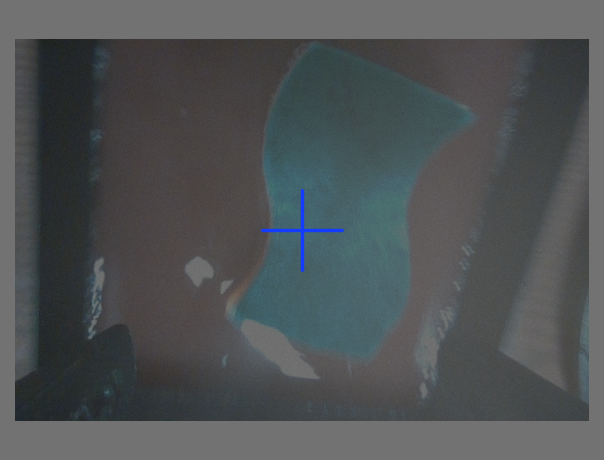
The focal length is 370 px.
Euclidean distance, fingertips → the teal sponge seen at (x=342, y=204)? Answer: 2.7 inches.
